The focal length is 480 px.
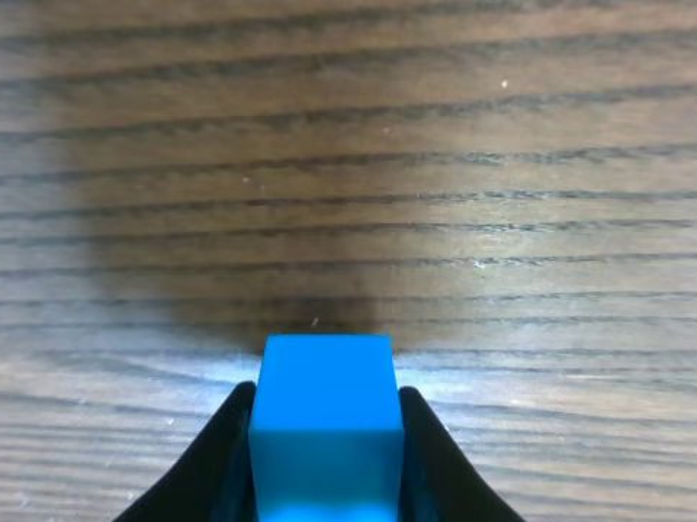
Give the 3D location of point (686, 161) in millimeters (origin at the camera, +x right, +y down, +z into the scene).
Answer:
(67, -20, 97)

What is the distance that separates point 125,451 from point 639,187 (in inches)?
5.46

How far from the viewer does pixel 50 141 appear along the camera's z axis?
3.53 inches

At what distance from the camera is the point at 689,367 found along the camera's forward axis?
119 millimetres

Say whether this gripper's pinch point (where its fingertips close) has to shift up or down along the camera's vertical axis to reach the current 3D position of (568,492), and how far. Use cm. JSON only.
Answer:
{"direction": "down", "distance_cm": 3.5}

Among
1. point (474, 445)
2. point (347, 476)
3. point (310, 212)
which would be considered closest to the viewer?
point (347, 476)

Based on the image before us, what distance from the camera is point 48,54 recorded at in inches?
3.26

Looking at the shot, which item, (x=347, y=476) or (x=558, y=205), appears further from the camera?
(x=558, y=205)

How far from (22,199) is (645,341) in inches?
5.61

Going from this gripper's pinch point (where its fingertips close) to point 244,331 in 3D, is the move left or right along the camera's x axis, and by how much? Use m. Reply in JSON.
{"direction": "left", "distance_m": 0.021}

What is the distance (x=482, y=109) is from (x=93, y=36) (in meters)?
0.071

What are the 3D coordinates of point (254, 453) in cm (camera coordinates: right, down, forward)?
(-1.5, 3.1, 7.5)

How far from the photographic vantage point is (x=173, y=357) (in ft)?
0.365

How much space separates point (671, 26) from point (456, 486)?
0.282ft

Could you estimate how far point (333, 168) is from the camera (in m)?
0.094

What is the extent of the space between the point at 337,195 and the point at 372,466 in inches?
2.02

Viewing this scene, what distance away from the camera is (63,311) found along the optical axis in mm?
105

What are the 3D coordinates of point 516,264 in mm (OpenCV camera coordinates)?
(36, 1, 104)

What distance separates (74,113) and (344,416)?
0.243 feet

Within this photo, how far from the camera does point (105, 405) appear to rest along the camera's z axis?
11.7cm

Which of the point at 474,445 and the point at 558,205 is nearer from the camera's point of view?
the point at 558,205

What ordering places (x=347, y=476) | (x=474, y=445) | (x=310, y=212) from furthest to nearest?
(x=474, y=445) > (x=310, y=212) > (x=347, y=476)

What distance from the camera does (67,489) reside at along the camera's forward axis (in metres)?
0.130

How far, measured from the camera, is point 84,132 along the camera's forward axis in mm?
88

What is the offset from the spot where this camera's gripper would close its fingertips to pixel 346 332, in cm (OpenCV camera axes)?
(0.3, -1.5, 1.1)

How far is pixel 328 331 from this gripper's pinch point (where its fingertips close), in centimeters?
1.9
